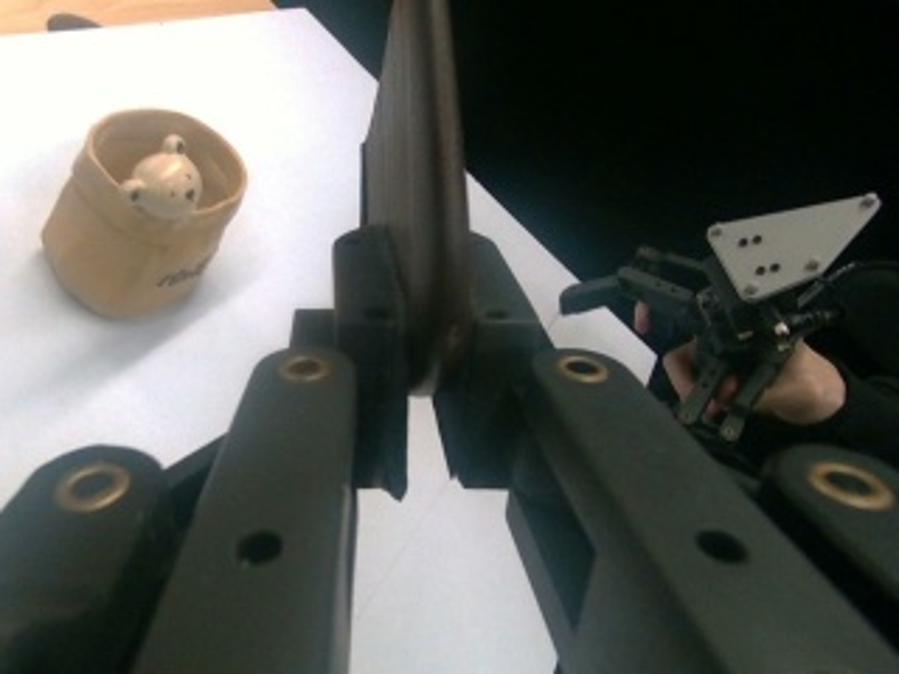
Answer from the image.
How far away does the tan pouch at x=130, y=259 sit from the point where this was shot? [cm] Somewhere near 27.8 cm.
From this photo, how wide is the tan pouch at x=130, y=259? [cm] I'd say 7.2 cm.
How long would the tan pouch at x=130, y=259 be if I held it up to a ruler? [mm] Around 106 mm, longest side.
